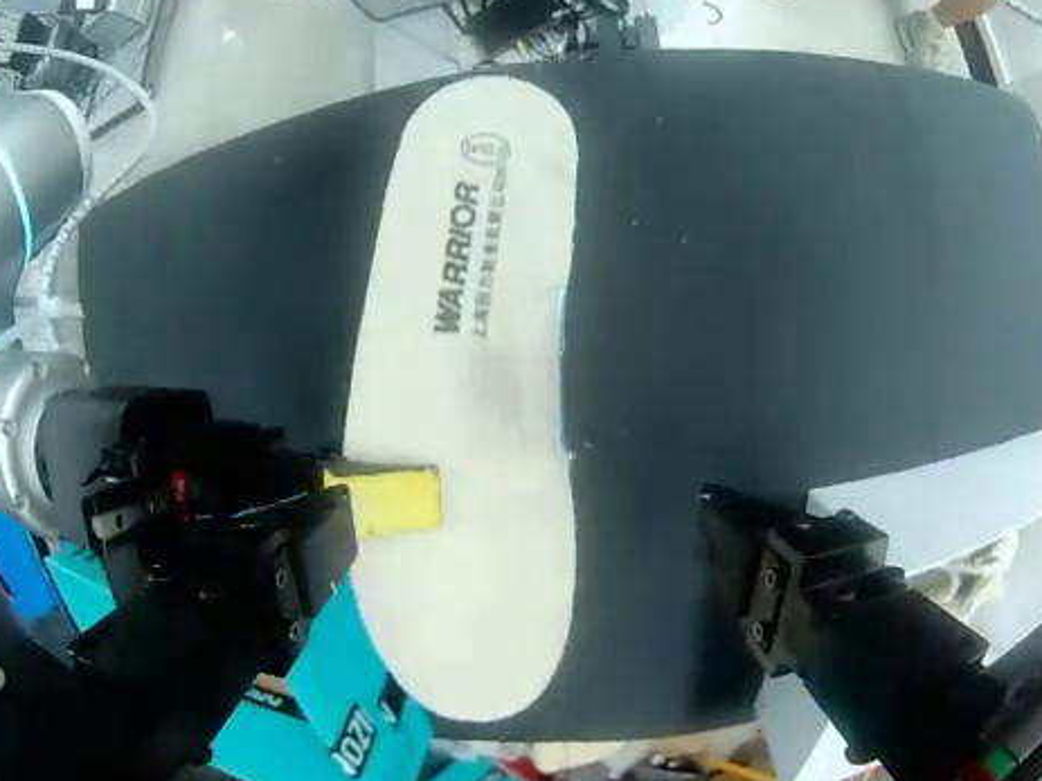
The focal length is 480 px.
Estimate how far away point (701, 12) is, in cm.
89.4
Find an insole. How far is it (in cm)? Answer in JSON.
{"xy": [475, 340], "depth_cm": 15.4}
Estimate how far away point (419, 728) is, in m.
0.382
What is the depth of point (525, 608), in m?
0.149
